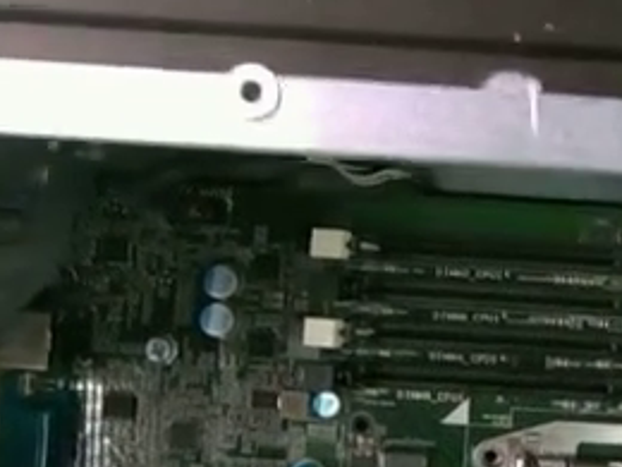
Prompt: In this picture, how far from the camera is pixel column 338, row 20? Report lengths in centimeters.
Response: 8.4 cm, roughly.

Prompt: Pixel column 503, row 312 — depth? Report lengths in centimeters.
Response: Around 22.6 cm.

Prompt: Pixel column 553, row 34 vs pixel column 106, row 195: is the first one farther from the camera? Return a boolean.
Response: false

Prompt: what depth is pixel column 527, row 295 at
Report lengths in centimeters.
Response: 22.6 cm, roughly.

Prompt: what is distance of pixel column 604, row 34 to the camera
Report lengths in centimeters.
Response: Depth: 8.0 cm.

Prompt: How far apart are pixel column 553, row 34 and pixel column 604, row 34 in real space, point to point? Report lengths in centimeters.
Response: approx 0.4 cm

Prompt: Can you measure pixel column 527, row 295 to pixel column 503, row 312? Report lengths in centimeters.
Response: About 0.7 cm, straight-line.

Prompt: What distance separates pixel column 436, row 247 from the camera? Report lengths in centimeters.
Response: Estimated at 22.9 cm.

